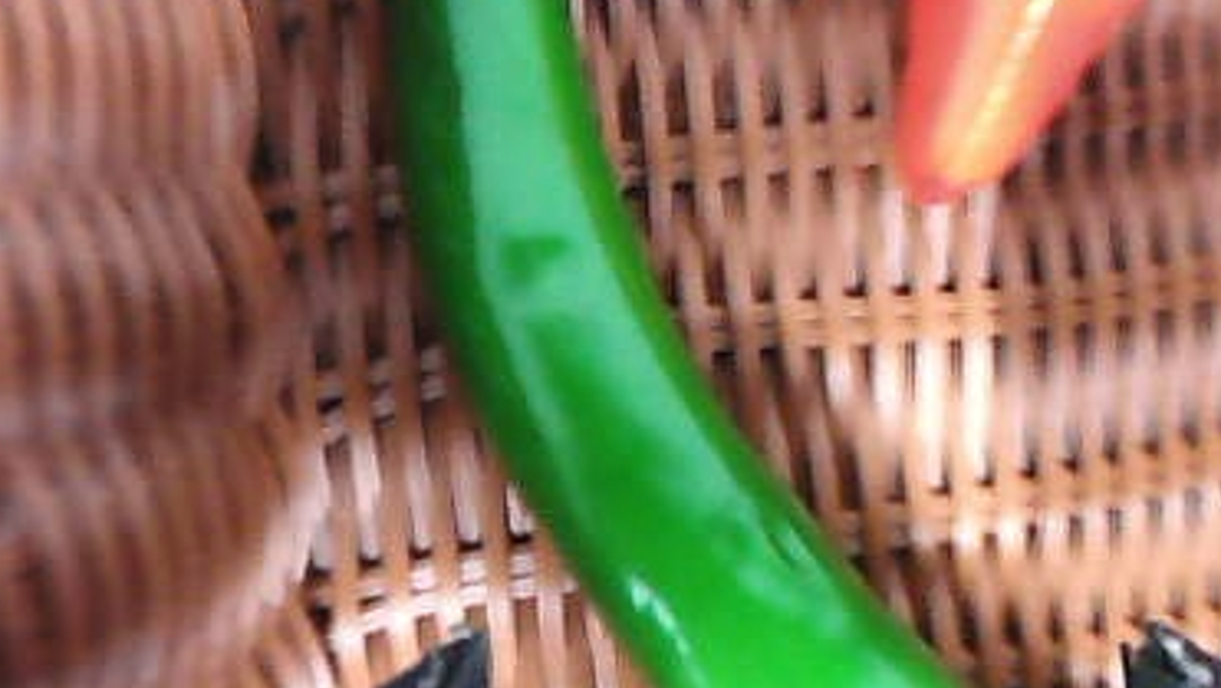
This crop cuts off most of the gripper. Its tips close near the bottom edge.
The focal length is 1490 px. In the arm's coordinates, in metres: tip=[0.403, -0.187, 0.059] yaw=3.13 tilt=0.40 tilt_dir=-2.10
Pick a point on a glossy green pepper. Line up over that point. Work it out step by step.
Glossy green pepper: at (692, 541)
Going straight down, the gripper lands at: (787, 652)
Offset right in the picture ≈ -0.009 m
Offset up in the picture ≈ 0.011 m
Picture right, in the arm's axes = (cos(yaw), sin(yaw)) = (cos(3.13), sin(3.13)) = (-1.000, 0.012)
Picture up, in the arm's axes = (-sin(yaw), cos(yaw)) = (-0.012, -1.000)
Move = offset right × picture right + offset up × picture up = -0.009 × (-1.000, 0.012) + 0.011 × (-0.012, -1.000) = (0.009, -0.011) m
Goal = tip + move = (0.403, -0.187) + (0.009, -0.011) = (0.412, -0.198) m
Length of the move = √(0.009² + (-0.011)²) = 0.014 m
Lined up before the move (within 0.02 m)? 0.014 < 0.02, so yes
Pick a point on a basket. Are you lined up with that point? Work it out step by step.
Basket: at (34, 245)
Going straight down, the gripper lands at: (787, 652)
Offset right in the picture ≈ -0.065 m
Offset up in the picture ≈ 0.039 m
Picture right, in the arm's axes = (cos(yaw), sin(yaw)) = (cos(3.13), sin(3.13)) = (-1.000, 0.012)
Picture up, in the arm's axes = (-sin(yaw), cos(yaw)) = (-0.012, -1.000)
Move = offset right × picture right + offset up × picture up = -0.065 × (-1.000, 0.012) + 0.039 × (-0.012, -1.000) = (0.065, -0.040) m
Goal = tip + move = (0.403, -0.187) + (0.065, -0.040) = (0.468, -0.227) m
Length of the move = √(0.065² + (-0.040)²) = 0.076 m
Lined up (within 0.02 m)? 0.076 ≥ 0.02, so no
